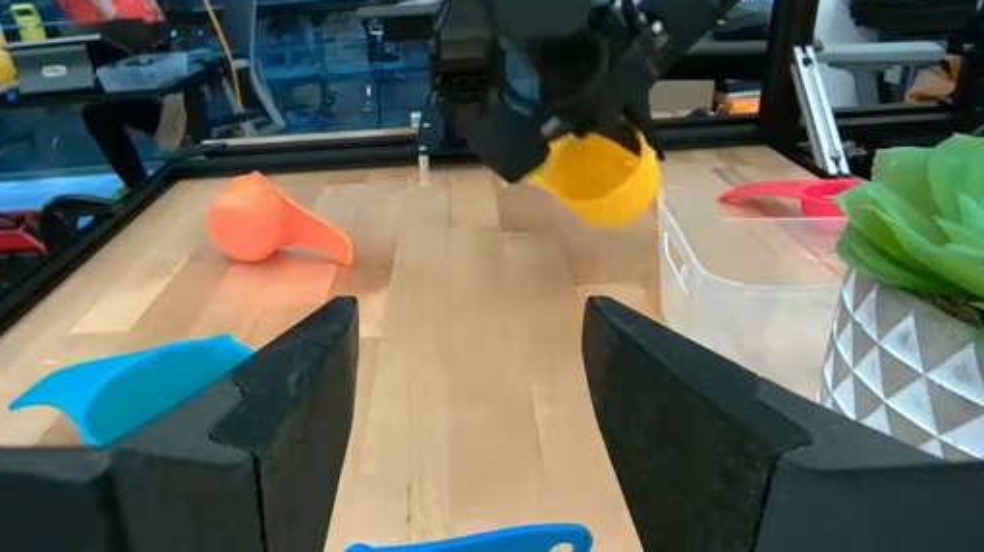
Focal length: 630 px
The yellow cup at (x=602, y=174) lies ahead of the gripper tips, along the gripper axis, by 36.6 centimetres.
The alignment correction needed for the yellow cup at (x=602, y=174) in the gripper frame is 13.6 centimetres to the right and 8.3 centimetres down.
